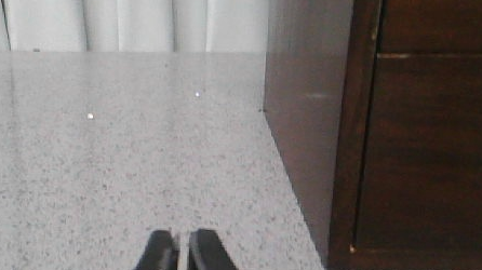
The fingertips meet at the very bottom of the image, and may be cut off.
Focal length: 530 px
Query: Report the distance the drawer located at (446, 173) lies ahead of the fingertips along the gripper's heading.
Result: 0.132 m.
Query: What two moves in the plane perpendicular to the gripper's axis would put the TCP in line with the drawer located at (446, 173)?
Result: The gripper should go 0.128 m to the right and 0.044 m down.
